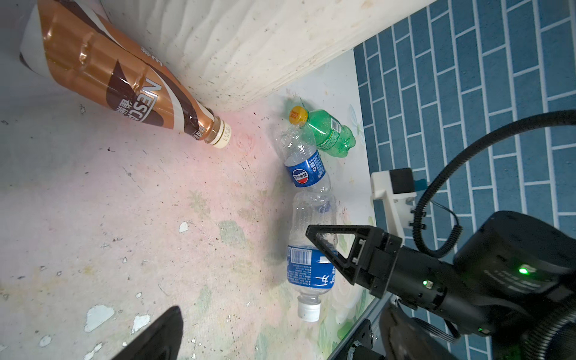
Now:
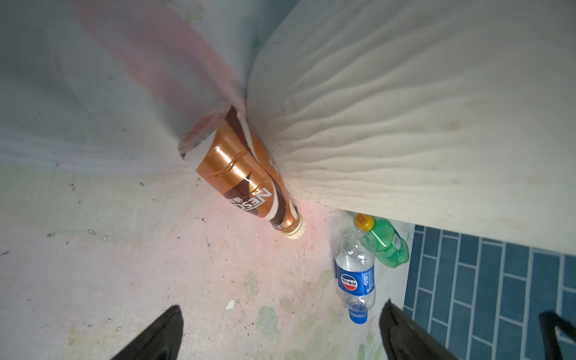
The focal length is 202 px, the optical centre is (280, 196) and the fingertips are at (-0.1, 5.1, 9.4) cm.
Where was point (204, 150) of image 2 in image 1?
[37, 42]
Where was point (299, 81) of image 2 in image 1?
out of view
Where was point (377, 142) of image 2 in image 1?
out of view
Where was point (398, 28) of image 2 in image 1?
out of view
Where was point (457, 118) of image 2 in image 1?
out of view
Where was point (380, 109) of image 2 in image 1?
out of view
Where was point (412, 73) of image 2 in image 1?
out of view
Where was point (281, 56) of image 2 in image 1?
out of view
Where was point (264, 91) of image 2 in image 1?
out of view
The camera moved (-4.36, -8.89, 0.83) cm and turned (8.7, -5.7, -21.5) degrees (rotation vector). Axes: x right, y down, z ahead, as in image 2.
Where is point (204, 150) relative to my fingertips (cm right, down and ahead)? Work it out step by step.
In image 1: (37, 42)
Lens distortion: small
With the camera's turn undone = (37, 42) rotated by (-8.7, 5.7, 21.5) degrees = (155, 38)
Parallax in y = 38 - 150 = -112 px
Pixels from centre = 38 - 196 = -158 px
Depth = (focal length * move down - pixels from centre * move ahead) / parallax = (202 * (-8.89) - (-158) * 0.83) / (-112) = (-1795.78 - (-131.14)) / (-112) = -1664.64 / (-112) = 14.9 cm
Right of the camera: about -5.6 cm
Down from the camera: about -3.2 cm
Offset = (right, down, depth) - fingertips = (-5.6, -3.2, 14.9) - (-0.1, 5.1, 9.4) = (-5.5, -8.3, 5.5) cm
Between the fingers? no
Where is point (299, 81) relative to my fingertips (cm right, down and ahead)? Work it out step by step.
In image 1: out of view, so can't triangulate
Depth by eye: about 15.4 cm
Right of the camera: about 1.5 cm
Down from the camera: about -8.2 cm
Offset = (right, down, depth) - fingertips = (1.5, -8.2, 15.4) - (-0.1, 5.1, 9.4) = (1.6, -13.3, 6.0) cm
Between the fingers? no
